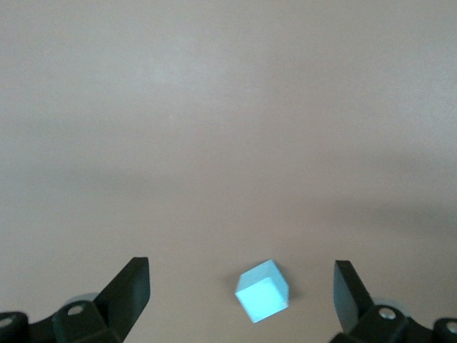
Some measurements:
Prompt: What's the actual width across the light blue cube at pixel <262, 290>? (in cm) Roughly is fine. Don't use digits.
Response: eight centimetres

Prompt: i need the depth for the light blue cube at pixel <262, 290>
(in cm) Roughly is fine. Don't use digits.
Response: forty-eight centimetres

